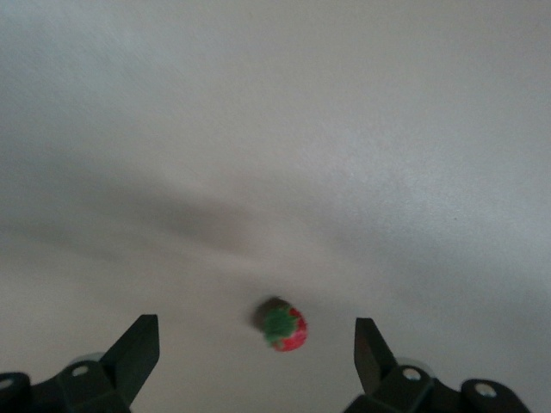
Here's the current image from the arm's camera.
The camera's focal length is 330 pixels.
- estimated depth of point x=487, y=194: 253 millimeters
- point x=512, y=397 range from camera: 94 millimeters
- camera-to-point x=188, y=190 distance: 223 millimeters
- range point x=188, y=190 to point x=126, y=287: 83 millimeters
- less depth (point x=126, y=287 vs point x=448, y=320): point x=126, y=287
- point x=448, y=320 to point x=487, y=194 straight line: 108 millimeters
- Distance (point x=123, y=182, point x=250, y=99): 98 millimeters
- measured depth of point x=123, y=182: 216 millimeters
